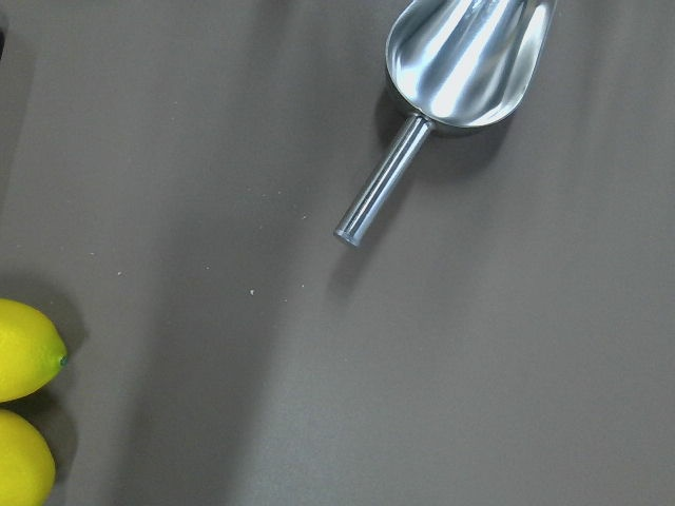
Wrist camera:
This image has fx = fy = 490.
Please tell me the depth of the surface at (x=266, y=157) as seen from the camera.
The camera is 35.7 centimetres from the surface at (x=266, y=157).
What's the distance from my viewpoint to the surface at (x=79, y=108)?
Around 36.0 centimetres.
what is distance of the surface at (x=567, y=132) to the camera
The surface at (x=567, y=132) sits about 35.5 centimetres away.
